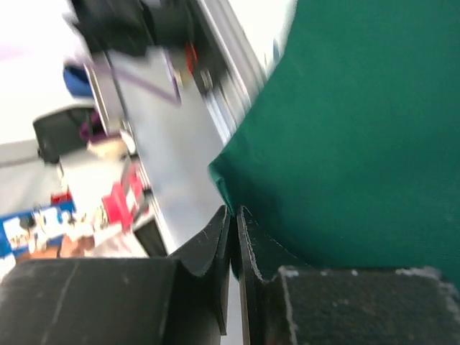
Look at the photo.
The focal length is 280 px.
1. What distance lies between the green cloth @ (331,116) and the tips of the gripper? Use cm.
11.2 centimeters.
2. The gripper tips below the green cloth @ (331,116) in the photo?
Yes.
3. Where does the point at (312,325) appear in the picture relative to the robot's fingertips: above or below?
Below.
